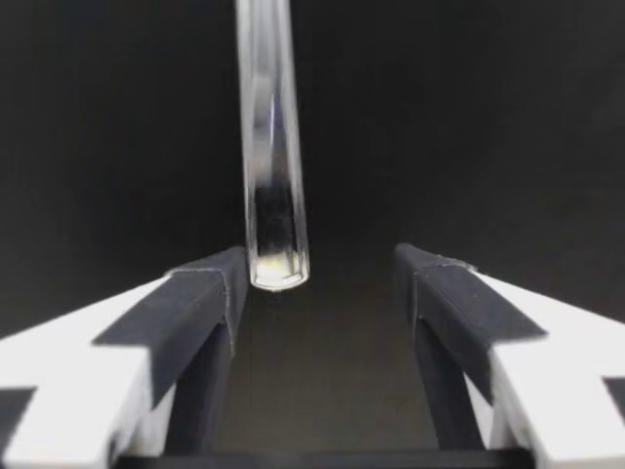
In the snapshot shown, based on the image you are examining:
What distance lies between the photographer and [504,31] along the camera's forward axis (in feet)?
0.599

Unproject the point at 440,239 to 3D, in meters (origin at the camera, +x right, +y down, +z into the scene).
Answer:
(0.034, 0.003, 0.196)

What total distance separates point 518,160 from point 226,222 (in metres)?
0.092

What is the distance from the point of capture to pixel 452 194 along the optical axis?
0.633 ft

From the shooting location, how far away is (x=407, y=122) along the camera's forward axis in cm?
18.5

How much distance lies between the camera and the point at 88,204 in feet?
0.587

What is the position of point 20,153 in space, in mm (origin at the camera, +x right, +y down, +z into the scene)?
(-86, -21, 172)

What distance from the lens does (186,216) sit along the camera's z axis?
0.602 ft

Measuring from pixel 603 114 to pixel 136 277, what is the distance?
0.497 ft

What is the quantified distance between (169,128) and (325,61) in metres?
0.048

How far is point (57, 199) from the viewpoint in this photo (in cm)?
17.7

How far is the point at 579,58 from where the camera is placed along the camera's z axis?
7.39 inches

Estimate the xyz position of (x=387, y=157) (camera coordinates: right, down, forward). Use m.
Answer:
(0.016, -0.022, 0.187)

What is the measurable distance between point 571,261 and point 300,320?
0.298ft

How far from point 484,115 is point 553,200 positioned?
0.119ft

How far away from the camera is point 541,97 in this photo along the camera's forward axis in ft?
0.621

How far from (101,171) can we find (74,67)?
0.095ft

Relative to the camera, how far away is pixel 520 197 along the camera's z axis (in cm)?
19.6
